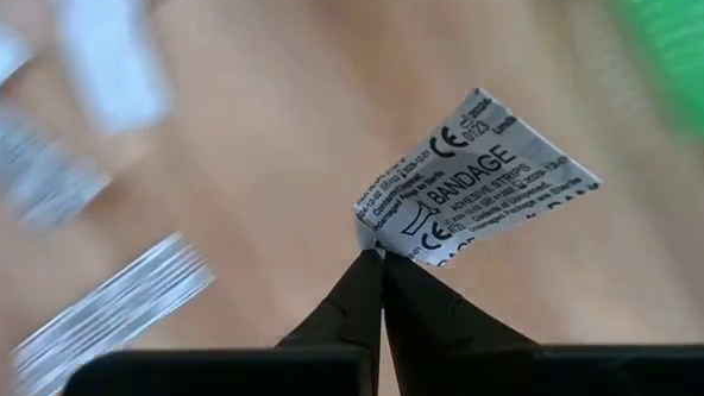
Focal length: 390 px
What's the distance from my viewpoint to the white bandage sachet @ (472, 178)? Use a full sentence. The z-distance from the camera to the white bandage sachet @ (472, 178) is 83 millimeters.
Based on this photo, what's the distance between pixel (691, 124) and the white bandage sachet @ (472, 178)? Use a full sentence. The segment joining pixel (691, 124) and the white bandage sachet @ (472, 178) has a length of 171 millimeters.
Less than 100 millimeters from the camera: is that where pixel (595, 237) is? Nope
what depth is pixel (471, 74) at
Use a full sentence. The picture puts pixel (471, 74) at a depth of 176 millimeters.
